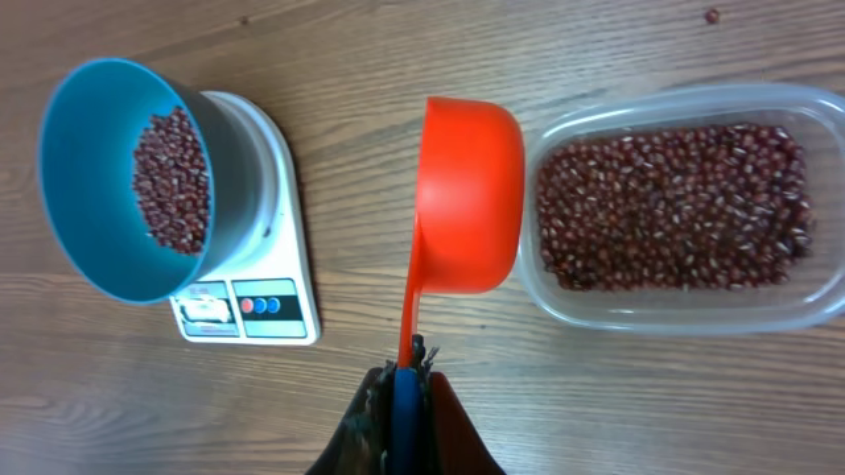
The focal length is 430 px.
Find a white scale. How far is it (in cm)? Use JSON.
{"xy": [247, 305], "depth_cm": 37.7}
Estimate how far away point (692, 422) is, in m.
0.287
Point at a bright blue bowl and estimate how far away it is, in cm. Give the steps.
Pixel: (112, 93)
Endpoints: (41, 137), (242, 238)
Size in the image = sqrt((242 - 41)^2 + (238 - 137)^2) = 225 px
Physical size: about 16.5 cm
Depth = focal length * physical size / size in the image = 430 * 16.5 / 225 = 31.5 cm
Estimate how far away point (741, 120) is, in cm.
22.4
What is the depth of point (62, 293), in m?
0.492
